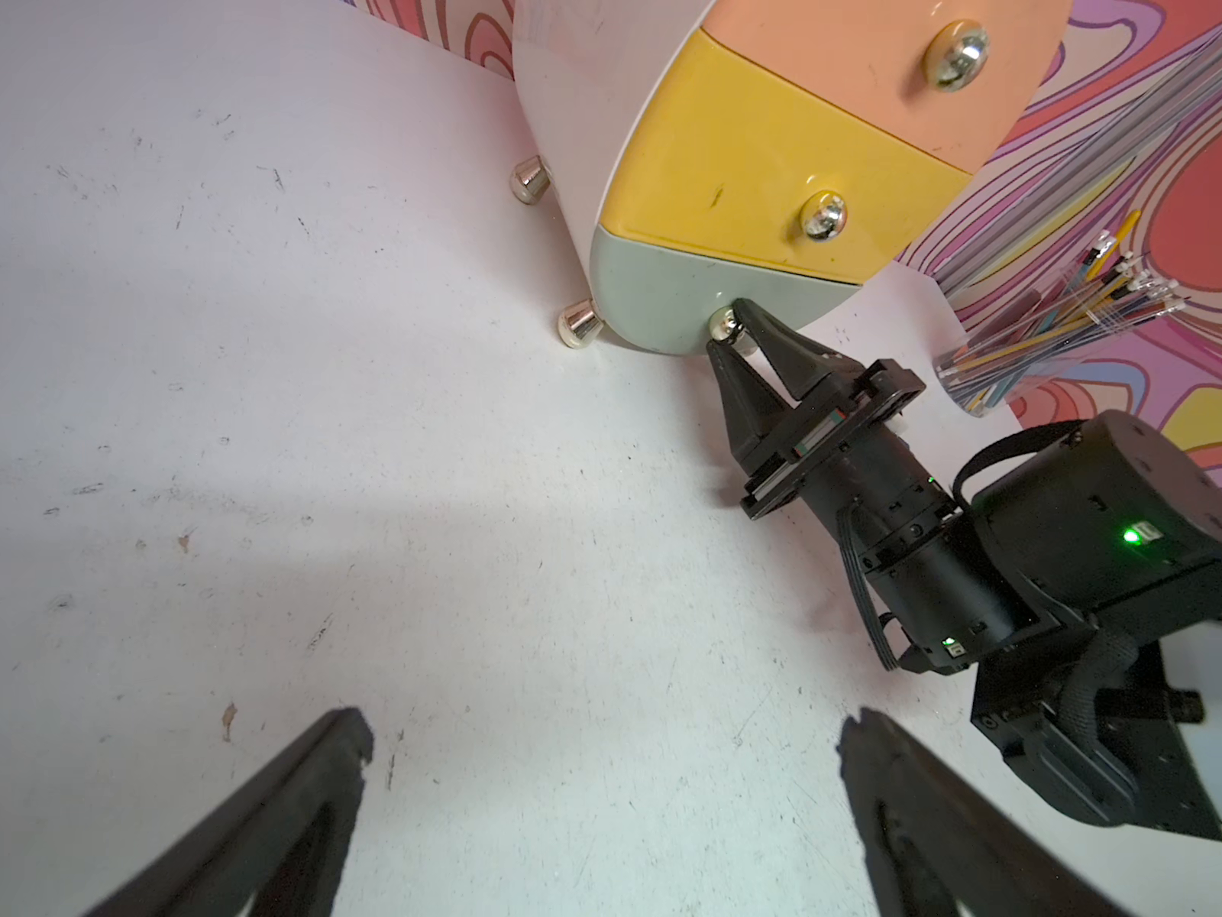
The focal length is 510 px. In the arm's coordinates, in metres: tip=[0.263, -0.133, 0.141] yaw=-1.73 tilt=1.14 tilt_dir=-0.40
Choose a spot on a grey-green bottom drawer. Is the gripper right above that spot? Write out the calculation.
Grey-green bottom drawer: at (667, 310)
Spot straight below the gripper: (439, 788)
Gap right in the picture ~ 0.077 m
Gap up in the picture ~ 0.218 m
Picture right, in the arm's axes = (cos(yaw), sin(yaw)) = (cos(-1.73), sin(-1.73)) = (-0.159, -0.987)
Picture up, in the arm's axes = (-sin(yaw), cos(yaw)) = (0.987, -0.159)
Move = gap right * picture right + gap up * picture up = 0.077 * (-0.159, -0.987) + 0.218 * (0.987, -0.159) = (0.203, -0.111) m
Target = tip + move = (0.263, -0.133) + (0.203, -0.111) = (0.466, -0.244) m
Length of the move = sqrt(0.203**2 + (-0.111)**2) = 0.231 m
Lined up (within 0.02 m)? 0.231 >= 0.02, so no
